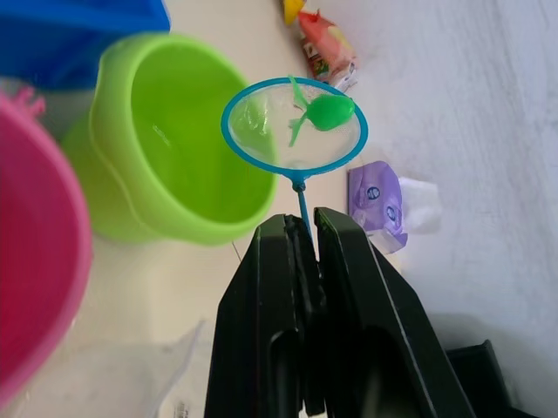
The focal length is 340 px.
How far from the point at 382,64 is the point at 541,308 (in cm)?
56.6

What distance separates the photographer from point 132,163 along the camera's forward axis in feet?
0.48

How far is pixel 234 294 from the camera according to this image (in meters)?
0.07

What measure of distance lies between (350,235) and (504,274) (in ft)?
2.46

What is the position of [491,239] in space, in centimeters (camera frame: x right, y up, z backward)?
(41.5, -6.4, -66.1)

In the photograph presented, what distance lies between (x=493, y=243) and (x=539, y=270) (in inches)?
3.59

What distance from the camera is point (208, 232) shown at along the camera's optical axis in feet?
0.54

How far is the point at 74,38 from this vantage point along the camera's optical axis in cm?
16.4

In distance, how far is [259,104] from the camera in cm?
18.4

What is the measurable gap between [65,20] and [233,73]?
0.09 meters

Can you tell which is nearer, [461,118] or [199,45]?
[199,45]

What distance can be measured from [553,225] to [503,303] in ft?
0.63

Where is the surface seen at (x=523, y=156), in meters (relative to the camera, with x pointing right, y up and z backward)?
(0.427, 0.087, -0.588)

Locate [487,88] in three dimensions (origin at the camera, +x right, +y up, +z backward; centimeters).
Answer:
(35.9, 20.3, -58.0)

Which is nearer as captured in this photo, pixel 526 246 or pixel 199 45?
pixel 199 45

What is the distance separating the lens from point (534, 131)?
1.869 feet

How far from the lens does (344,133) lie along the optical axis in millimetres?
178

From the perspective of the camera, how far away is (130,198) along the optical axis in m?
0.15

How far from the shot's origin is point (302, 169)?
0.543ft

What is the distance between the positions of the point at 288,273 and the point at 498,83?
664 mm

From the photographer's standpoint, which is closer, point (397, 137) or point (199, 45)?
point (199, 45)
